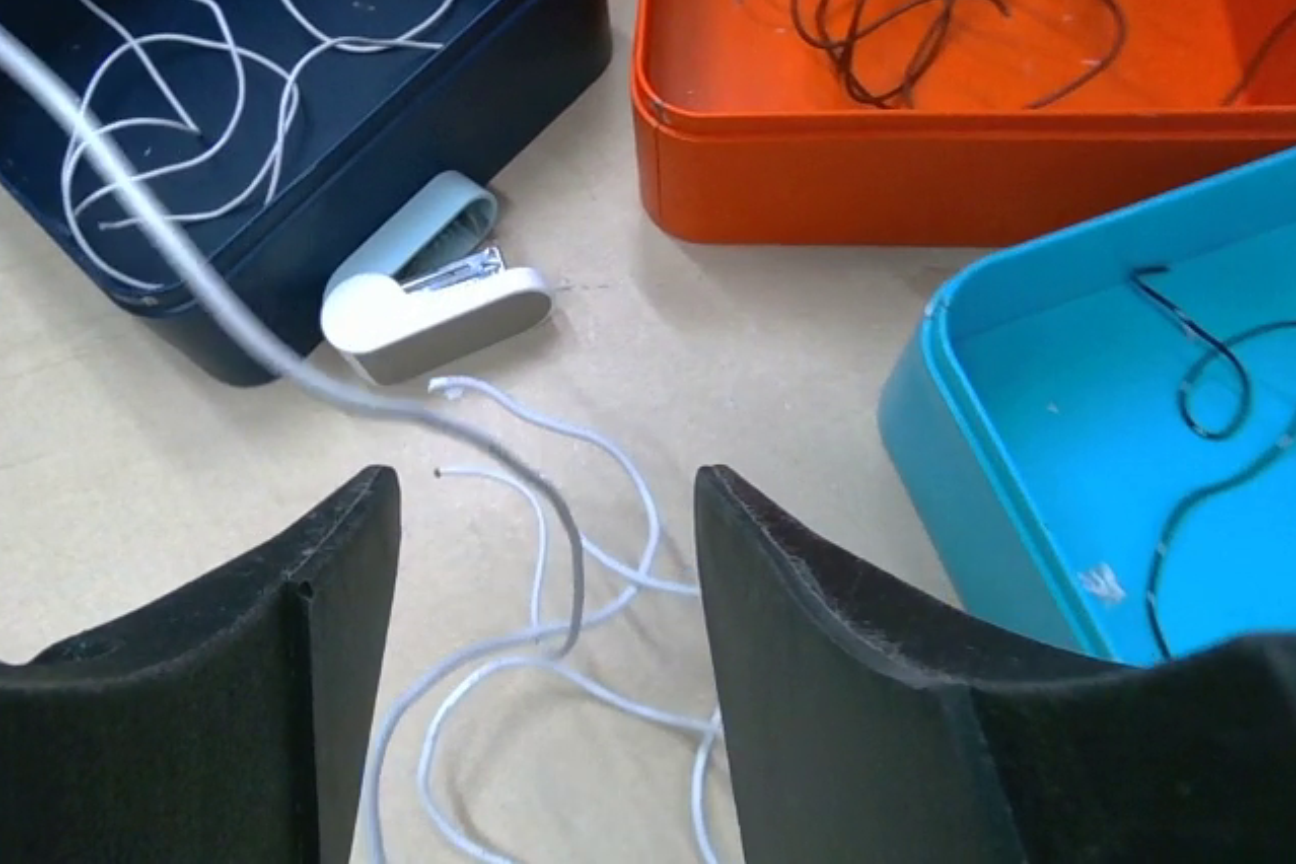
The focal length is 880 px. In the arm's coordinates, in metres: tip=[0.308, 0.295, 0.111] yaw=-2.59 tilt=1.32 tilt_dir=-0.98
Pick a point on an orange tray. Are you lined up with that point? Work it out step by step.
Orange tray: at (779, 165)
Spot straight below the gripper: (602, 597)
Gap right in the picture ≈ 0.054 m
Gap up in the picture ≈ 0.104 m
Picture right, in the arm's axes = (cos(yaw), sin(yaw)) = (cos(-2.59), sin(-2.59)) = (-0.852, -0.524)
Picture up, in the arm's axes = (-sin(yaw), cos(yaw)) = (0.524, -0.852)
Move = gap right · picture right + gap up · picture up = 0.054 · (-0.852, -0.524) + 0.104 · (0.524, -0.852) = (0.008, -0.117) m
New position = tip + move = (0.308, 0.295) + (0.008, -0.117) = (0.316, 0.178) m
Length of the move = √(0.008² + (-0.117)²) = 0.117 m
Lined up (within 0.02 m)? 0.117 ≥ 0.02, so no
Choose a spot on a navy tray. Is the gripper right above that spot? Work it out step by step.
Navy tray: at (408, 112)
Spot straight below the gripper: (602, 597)
Gap right in the picture ≈ -0.046 m
Gap up in the picture ≈ 0.123 m
Picture right, in the arm's axes = (cos(yaw), sin(yaw)) = (cos(-2.59), sin(-2.59)) = (-0.852, -0.524)
Picture up, in the arm's axes = (-sin(yaw), cos(yaw)) = (0.524, -0.852)
Move = gap right · picture right + gap up · picture up = -0.046 · (-0.852, -0.524) + 0.123 · (0.524, -0.852) = (0.104, -0.081) m
New position = tip + move = (0.308, 0.295) + (0.104, -0.081) = (0.412, 0.214) m
Length of the move = √(0.104² + (-0.081)²) = 0.132 m
Lined up (within 0.02 m)? 0.132 ≥ 0.02, so no
